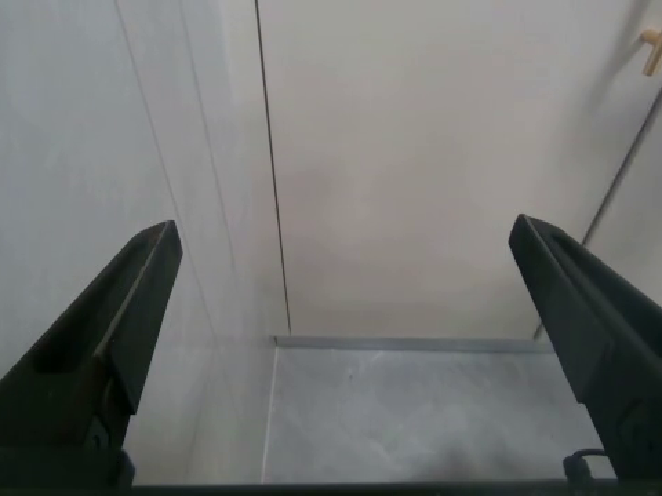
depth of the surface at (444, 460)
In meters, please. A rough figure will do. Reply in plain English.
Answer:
The depth is 0.66 m.
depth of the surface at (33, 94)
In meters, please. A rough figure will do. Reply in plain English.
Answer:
The depth is 0.15 m.
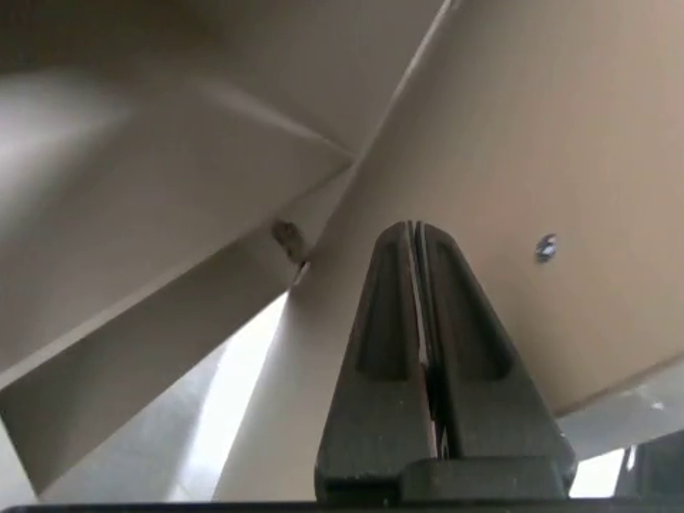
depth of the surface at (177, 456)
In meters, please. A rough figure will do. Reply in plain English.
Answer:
The depth is 0.62 m.
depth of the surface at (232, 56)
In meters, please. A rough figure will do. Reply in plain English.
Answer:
The depth is 0.50 m.
